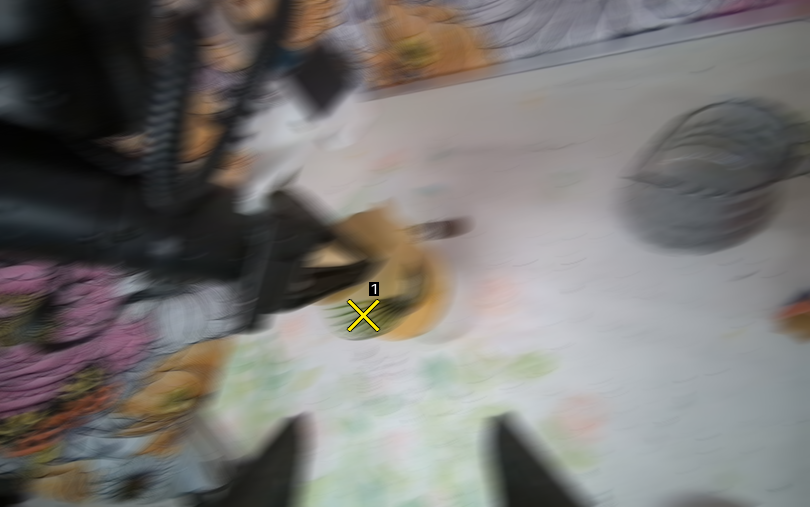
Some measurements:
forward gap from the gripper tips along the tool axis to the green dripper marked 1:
14.2 cm.
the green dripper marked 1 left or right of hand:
Left.
